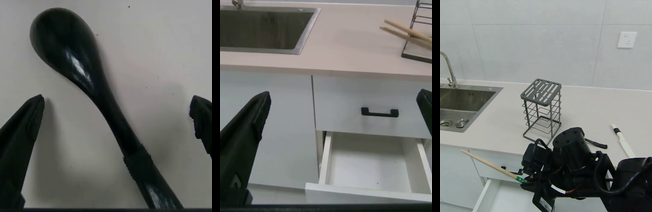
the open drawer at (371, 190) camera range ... 48 centimetres
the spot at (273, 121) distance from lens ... 61 centimetres
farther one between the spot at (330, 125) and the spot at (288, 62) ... The spot at (330, 125)
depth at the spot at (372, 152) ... 76 centimetres
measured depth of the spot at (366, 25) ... 69 centimetres
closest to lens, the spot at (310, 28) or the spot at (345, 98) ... The spot at (345, 98)
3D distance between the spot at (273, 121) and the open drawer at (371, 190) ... 35 centimetres
